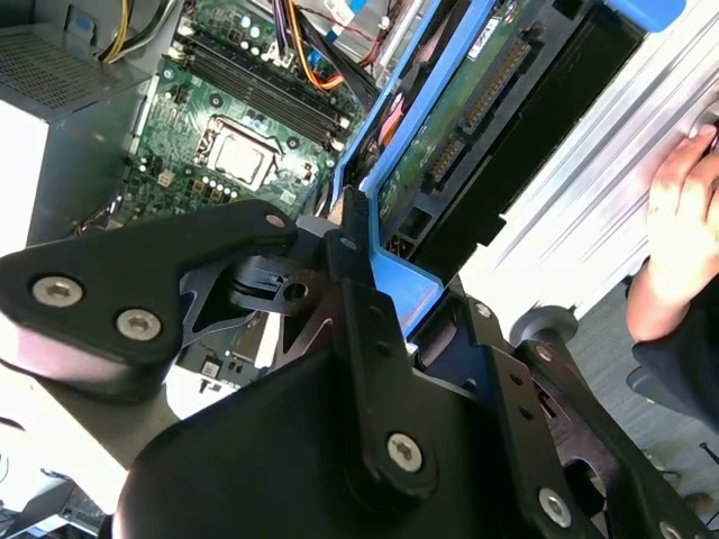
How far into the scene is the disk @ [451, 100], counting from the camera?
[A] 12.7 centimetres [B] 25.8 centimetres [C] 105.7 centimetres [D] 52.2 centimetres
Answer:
A
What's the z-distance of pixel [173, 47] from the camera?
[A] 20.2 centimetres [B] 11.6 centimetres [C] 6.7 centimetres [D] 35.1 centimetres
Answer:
D
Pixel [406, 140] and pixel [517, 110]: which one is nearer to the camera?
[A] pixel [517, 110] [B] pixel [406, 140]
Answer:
A
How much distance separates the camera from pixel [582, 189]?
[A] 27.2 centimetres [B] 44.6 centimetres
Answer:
B
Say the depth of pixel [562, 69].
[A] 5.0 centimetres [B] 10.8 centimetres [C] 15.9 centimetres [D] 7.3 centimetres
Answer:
B
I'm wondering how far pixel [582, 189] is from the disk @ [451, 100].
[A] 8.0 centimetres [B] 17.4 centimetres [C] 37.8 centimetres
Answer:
C
